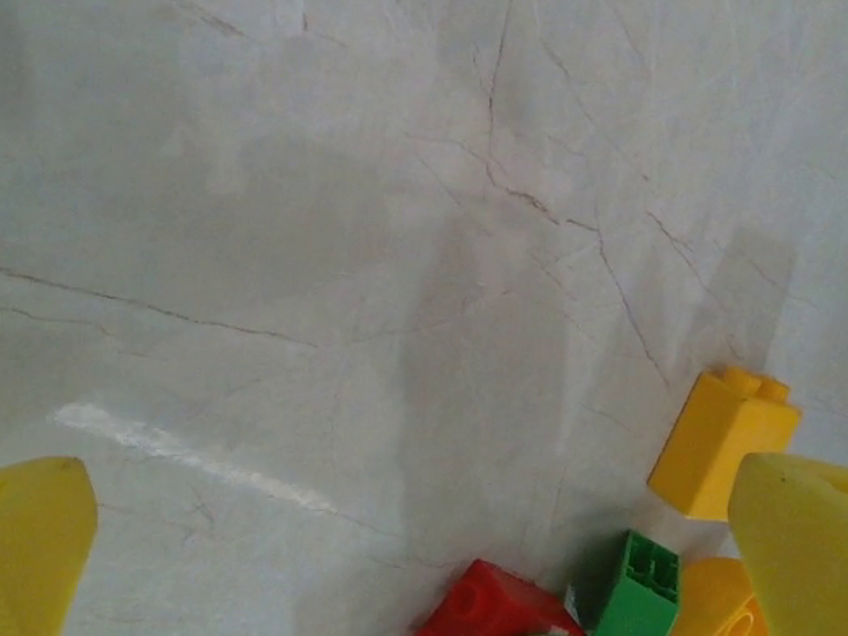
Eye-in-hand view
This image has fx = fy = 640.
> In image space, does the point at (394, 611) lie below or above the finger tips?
below
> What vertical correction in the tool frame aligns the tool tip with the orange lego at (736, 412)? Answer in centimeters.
down 4.3 centimeters
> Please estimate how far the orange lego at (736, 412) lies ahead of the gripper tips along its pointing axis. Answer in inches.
2.6 inches
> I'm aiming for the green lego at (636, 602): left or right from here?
right
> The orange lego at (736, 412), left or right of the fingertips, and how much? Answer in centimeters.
right 9.0 centimeters
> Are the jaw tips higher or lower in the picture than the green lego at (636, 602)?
higher
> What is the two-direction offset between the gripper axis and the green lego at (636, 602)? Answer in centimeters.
right 5.8 centimeters, down 8.0 centimeters
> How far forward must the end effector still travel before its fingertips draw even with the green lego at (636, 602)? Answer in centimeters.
3.7 centimeters
